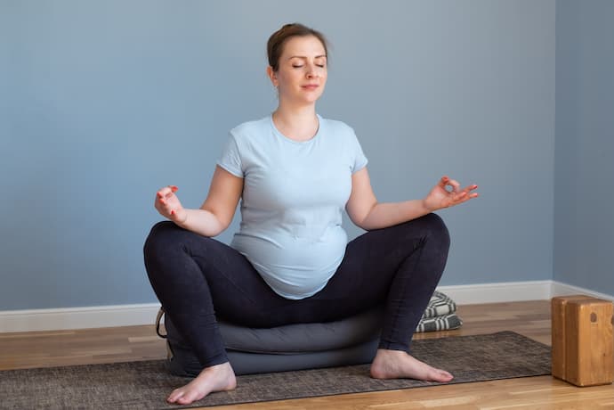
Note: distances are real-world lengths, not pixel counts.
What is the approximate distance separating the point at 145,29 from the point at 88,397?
1.67m

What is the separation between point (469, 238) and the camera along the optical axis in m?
3.96

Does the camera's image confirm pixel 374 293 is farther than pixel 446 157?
No

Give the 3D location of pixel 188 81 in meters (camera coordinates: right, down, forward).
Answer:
(-0.50, -0.52, 3.54)

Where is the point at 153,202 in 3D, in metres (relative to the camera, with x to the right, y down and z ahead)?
(-0.65, -0.01, 3.54)

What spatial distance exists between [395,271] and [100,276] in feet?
4.83

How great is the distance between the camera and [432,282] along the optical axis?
8.36ft

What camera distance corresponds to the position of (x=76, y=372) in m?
2.68

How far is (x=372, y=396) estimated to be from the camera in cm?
237

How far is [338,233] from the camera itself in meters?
2.61

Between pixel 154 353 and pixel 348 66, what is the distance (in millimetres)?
1560

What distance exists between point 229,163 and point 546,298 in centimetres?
217

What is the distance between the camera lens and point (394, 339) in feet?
8.36

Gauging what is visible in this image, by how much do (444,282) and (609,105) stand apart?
108cm

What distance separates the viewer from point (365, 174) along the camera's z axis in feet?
9.00

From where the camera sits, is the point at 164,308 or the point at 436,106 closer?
the point at 164,308

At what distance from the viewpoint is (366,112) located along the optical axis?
12.4 ft

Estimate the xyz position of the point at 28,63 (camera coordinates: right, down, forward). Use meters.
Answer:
(-1.12, -0.57, 3.36)

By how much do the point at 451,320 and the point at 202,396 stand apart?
134 centimetres

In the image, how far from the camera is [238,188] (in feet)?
8.39

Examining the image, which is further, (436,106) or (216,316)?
(436,106)
